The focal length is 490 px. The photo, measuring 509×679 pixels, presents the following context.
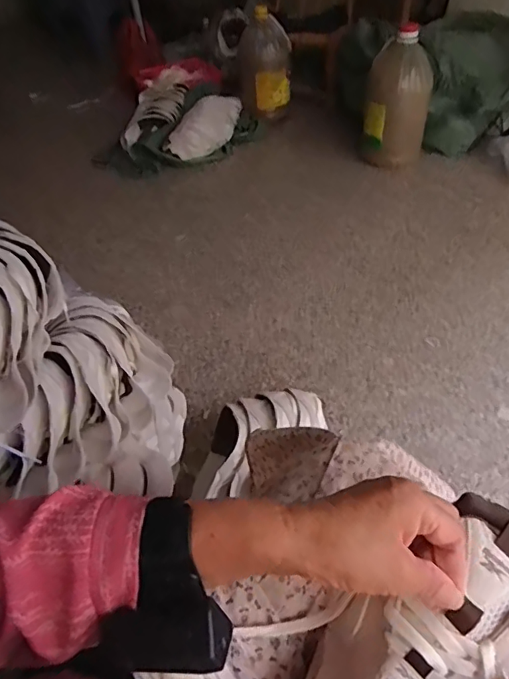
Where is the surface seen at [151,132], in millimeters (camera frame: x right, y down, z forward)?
(-345, -691, 1646)

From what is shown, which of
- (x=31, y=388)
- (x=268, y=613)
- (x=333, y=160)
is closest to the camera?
(x=268, y=613)

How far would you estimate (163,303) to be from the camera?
1.243m

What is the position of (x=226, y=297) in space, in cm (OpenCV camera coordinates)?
(-7.0, -10.6, 124.9)

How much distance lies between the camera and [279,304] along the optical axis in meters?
1.199

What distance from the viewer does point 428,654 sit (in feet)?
1.002

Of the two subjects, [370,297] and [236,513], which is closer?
[236,513]

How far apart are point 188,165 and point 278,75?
498 mm

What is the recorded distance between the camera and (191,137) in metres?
1.624

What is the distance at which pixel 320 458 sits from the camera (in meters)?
0.432

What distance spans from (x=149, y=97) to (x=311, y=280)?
103.4 cm

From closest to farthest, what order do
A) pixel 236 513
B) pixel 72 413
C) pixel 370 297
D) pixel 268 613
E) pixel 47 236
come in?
pixel 236 513, pixel 268 613, pixel 72 413, pixel 370 297, pixel 47 236

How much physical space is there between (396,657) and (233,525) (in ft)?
0.460

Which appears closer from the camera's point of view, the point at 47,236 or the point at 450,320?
the point at 450,320

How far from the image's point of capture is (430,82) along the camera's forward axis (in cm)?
148.2

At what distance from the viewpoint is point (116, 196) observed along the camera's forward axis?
158.9cm

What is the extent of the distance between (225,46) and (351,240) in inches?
49.56

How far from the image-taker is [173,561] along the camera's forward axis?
281 mm

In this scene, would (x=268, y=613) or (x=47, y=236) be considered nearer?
(x=268, y=613)

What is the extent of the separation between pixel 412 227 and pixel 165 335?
0.779 metres

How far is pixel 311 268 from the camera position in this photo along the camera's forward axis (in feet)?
4.257

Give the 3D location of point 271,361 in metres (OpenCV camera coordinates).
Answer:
(0.037, 0.049, 1.076)

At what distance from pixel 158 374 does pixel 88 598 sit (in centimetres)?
53.4
